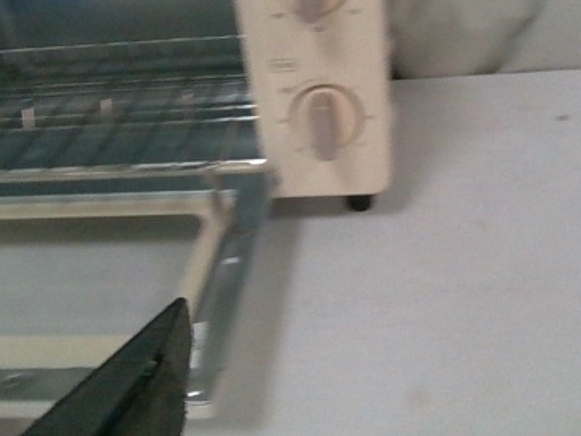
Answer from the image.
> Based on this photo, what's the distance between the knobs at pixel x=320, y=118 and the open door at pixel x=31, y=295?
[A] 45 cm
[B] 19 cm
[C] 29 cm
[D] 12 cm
B
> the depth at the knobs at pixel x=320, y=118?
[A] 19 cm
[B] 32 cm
B
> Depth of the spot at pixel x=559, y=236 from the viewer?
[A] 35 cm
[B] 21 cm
A
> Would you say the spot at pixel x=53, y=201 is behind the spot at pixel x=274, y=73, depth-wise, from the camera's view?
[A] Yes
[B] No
A
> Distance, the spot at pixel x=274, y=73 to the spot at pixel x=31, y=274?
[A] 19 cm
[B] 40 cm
A
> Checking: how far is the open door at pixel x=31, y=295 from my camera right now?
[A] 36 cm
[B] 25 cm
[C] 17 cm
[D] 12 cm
A
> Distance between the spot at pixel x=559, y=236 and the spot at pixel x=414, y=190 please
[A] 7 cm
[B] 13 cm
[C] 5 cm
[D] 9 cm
D
